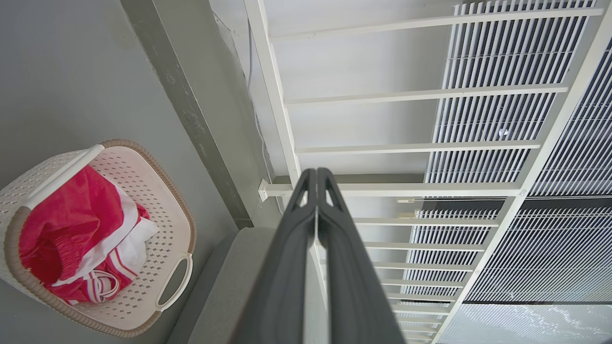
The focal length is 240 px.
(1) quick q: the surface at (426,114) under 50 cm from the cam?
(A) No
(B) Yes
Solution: (A) No
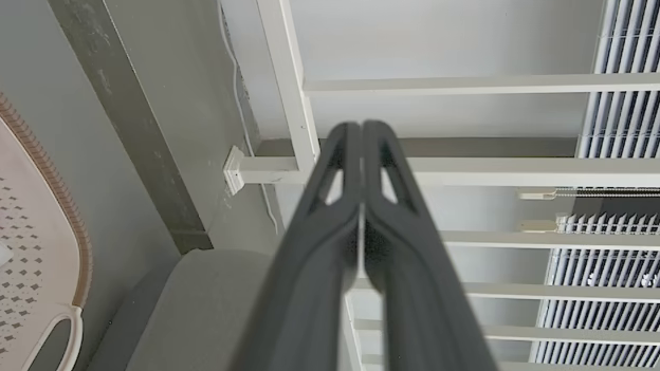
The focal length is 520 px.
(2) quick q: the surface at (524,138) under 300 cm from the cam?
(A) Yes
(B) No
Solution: (A) Yes
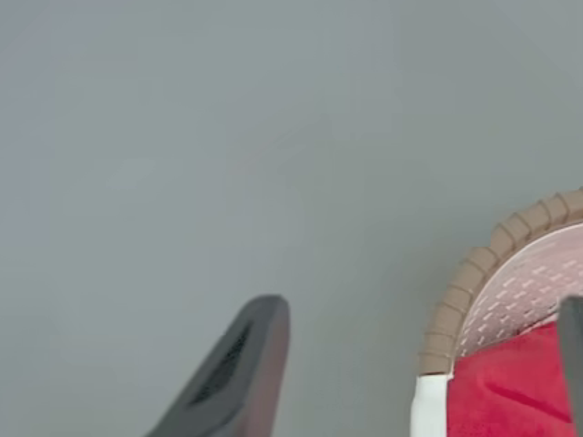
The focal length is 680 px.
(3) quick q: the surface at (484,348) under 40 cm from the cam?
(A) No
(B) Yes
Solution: (B) Yes
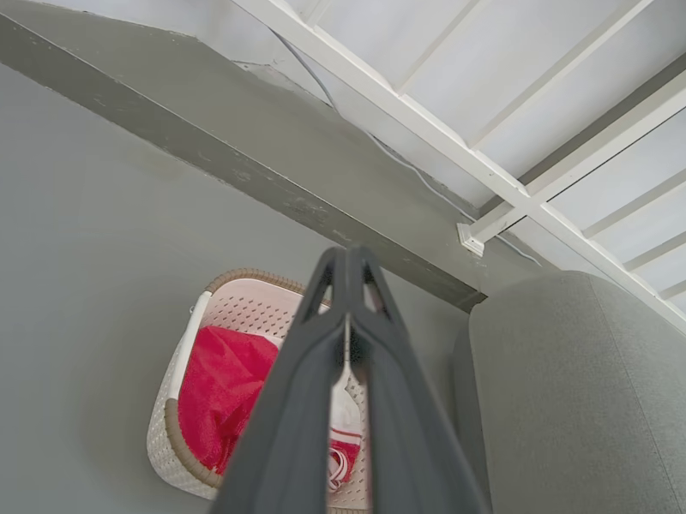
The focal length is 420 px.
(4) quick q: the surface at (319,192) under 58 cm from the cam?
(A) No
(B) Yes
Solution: (A) No
